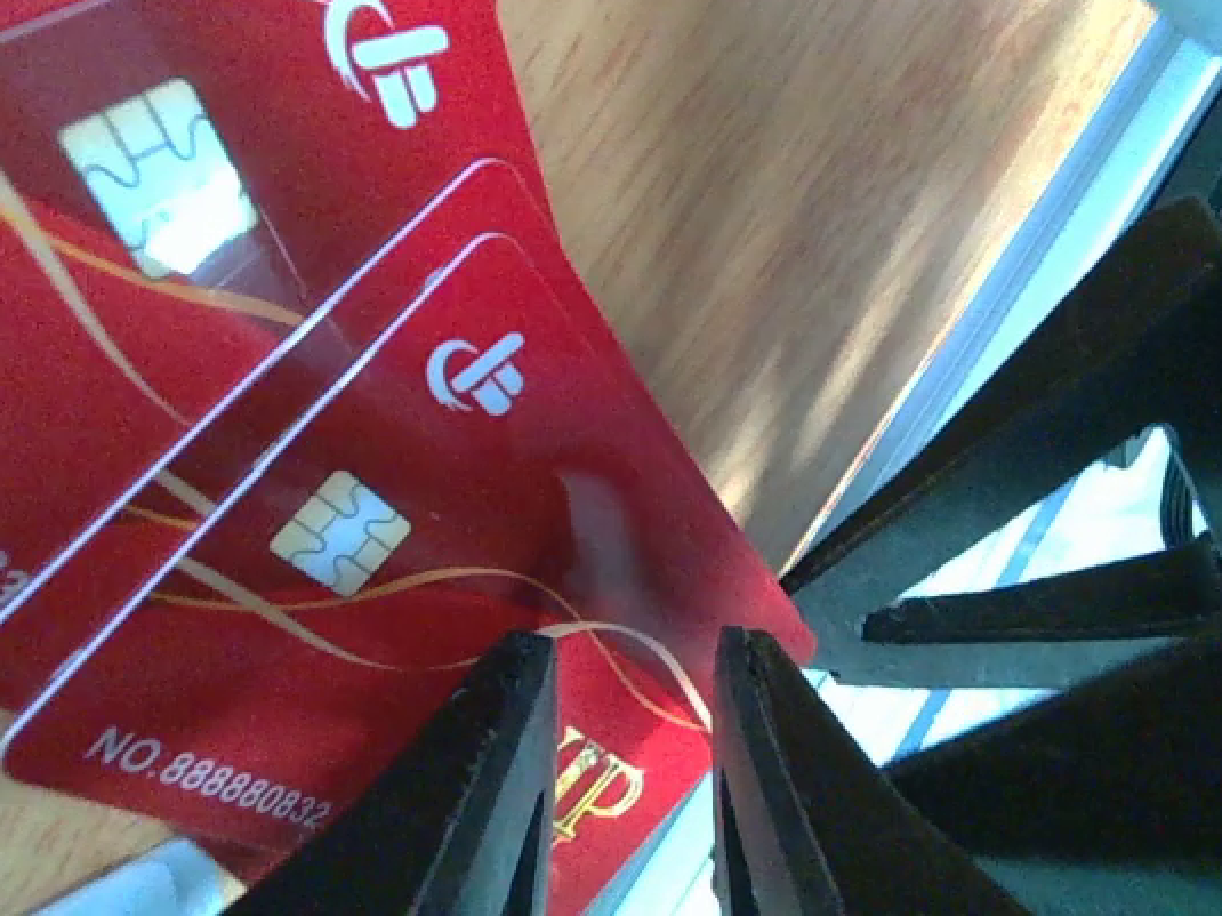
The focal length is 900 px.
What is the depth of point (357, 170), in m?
0.065
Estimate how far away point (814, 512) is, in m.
0.143
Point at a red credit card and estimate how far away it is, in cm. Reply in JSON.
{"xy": [145, 179], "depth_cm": 5.6}
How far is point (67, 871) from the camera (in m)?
0.070
